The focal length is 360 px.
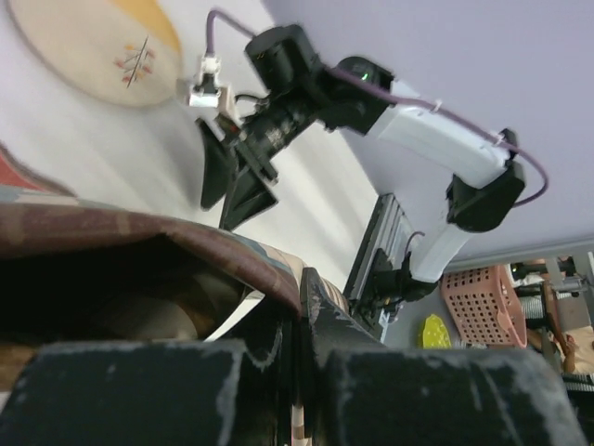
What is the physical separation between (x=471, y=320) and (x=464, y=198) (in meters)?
0.72

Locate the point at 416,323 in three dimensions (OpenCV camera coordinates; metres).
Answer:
(0.300, 0.269, 0.956)

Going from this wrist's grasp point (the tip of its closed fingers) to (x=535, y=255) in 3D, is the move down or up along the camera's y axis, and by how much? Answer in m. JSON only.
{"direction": "down", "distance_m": 0.069}

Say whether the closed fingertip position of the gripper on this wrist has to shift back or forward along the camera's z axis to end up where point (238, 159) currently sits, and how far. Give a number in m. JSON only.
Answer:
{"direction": "forward", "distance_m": 0.258}

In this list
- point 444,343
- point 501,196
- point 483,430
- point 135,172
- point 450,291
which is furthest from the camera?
point 450,291

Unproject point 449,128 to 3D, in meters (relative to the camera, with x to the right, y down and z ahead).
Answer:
(0.178, -0.113, 0.437)

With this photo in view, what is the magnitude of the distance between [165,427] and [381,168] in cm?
101.6

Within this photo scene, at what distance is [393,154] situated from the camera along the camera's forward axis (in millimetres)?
967

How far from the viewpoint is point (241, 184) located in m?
0.42

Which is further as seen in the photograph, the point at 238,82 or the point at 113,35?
the point at 238,82

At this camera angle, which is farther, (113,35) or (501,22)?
(501,22)

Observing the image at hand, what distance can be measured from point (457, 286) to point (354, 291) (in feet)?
1.57

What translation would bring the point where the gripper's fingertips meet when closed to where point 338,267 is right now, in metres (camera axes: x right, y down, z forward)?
(0.075, 0.073, 0.599)

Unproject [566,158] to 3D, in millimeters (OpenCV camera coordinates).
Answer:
(593, -144, 805)

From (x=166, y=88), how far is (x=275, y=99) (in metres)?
0.18

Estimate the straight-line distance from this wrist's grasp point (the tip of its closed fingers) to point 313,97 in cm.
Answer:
32.3

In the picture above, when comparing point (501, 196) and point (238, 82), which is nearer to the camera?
point (501, 196)

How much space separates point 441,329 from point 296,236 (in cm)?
60.1

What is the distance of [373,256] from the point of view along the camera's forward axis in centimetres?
85.6

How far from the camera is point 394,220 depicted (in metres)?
1.01

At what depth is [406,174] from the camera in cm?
99.2

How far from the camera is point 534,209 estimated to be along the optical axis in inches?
35.96

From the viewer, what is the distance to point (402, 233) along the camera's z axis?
1025mm

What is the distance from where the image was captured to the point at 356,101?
0.41 metres

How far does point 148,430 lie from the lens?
0.096 feet

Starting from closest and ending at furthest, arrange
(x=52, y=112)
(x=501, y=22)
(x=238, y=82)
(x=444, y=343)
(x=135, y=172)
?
(x=52, y=112)
(x=135, y=172)
(x=238, y=82)
(x=501, y=22)
(x=444, y=343)

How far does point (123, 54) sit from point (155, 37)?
6.7 cm
